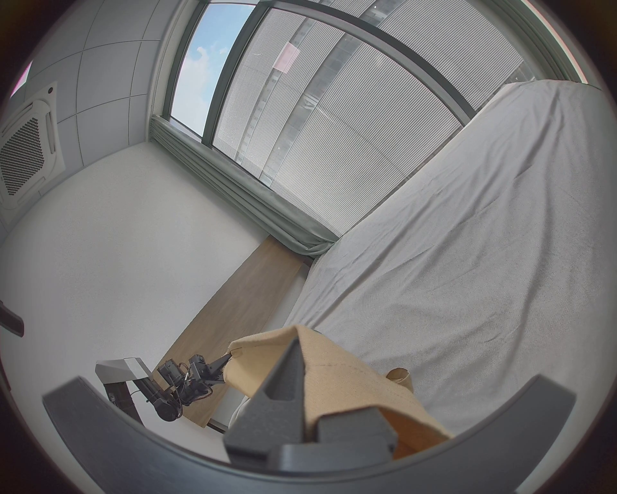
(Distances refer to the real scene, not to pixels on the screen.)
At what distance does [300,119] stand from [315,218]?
0.816 m

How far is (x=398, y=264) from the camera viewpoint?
49.9 cm

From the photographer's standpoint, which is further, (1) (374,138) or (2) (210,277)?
(2) (210,277)

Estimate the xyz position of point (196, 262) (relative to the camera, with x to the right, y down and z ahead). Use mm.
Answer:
(-802, 109, 1054)

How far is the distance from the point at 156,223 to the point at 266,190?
36.89 inches

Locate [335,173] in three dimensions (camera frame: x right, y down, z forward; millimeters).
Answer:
(200, -555, 1185)

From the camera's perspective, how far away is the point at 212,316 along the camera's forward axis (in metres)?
0.891

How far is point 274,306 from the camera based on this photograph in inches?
44.78

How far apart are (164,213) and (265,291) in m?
1.064

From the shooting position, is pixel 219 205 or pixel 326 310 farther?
pixel 219 205

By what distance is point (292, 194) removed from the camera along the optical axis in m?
1.423

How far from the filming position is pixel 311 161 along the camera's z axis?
119.5 cm

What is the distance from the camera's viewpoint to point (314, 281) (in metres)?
1.138

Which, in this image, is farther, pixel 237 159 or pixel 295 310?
pixel 237 159

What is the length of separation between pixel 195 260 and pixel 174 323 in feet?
1.515

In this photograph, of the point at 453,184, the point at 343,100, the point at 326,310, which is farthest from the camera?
the point at 343,100

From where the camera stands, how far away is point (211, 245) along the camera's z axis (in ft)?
3.905

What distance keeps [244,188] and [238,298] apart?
0.879 m

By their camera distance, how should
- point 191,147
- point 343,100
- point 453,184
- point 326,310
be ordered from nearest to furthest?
point 453,184 < point 326,310 < point 343,100 < point 191,147

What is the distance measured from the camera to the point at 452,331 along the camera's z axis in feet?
0.724

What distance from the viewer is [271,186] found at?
57.04 inches

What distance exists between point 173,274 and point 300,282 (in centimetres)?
100.0

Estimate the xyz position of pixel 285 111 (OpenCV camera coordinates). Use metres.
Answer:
(-0.174, -1.008, 1.026)
